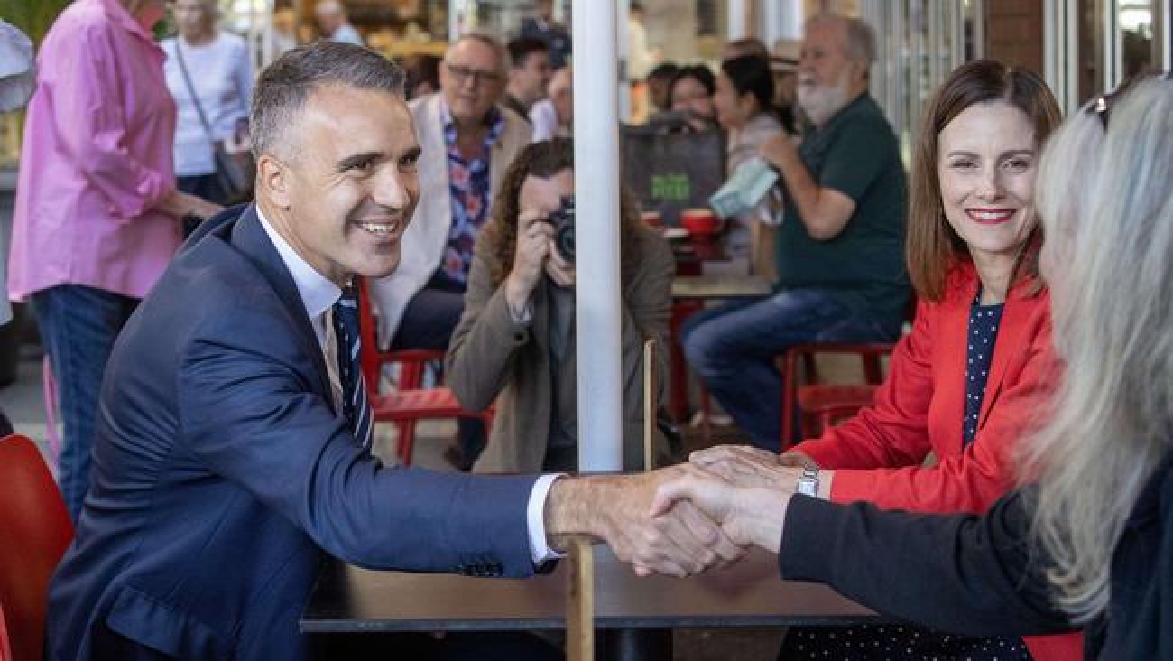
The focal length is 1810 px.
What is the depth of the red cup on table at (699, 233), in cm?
744.1
